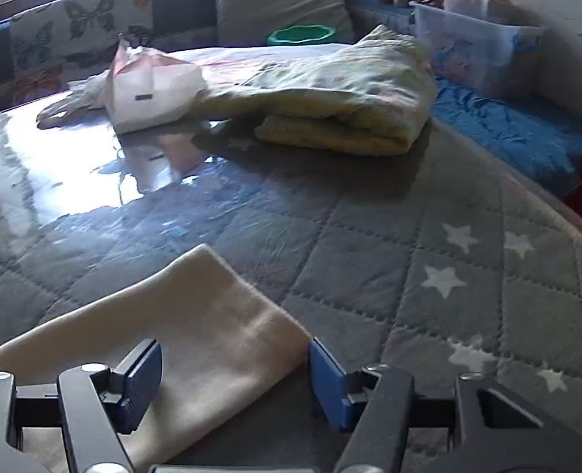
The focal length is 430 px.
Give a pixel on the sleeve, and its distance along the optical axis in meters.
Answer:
(199, 336), 0.157 meters

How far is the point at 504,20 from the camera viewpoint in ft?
3.839

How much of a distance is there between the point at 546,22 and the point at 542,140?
533mm

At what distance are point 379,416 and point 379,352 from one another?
0.328 feet

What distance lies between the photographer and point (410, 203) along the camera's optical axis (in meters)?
0.259

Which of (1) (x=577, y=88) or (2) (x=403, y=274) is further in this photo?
(1) (x=577, y=88)

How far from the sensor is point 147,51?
337 mm

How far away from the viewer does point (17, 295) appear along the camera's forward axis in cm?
19.8

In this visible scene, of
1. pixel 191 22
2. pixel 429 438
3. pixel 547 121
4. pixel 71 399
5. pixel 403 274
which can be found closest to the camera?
pixel 71 399

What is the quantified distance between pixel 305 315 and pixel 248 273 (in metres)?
0.039

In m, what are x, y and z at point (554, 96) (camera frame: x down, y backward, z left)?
(-0.474, -1.234, -0.918)

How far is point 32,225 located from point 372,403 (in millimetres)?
255

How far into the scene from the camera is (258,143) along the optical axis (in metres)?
0.325

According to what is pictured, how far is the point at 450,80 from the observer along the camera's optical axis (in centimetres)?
133.0

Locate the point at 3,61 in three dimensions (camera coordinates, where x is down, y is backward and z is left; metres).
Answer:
(-0.734, -1.383, 1.151)

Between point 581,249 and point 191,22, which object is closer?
point 581,249

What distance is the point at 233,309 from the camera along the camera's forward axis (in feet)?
0.530

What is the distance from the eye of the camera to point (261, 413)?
0.150m
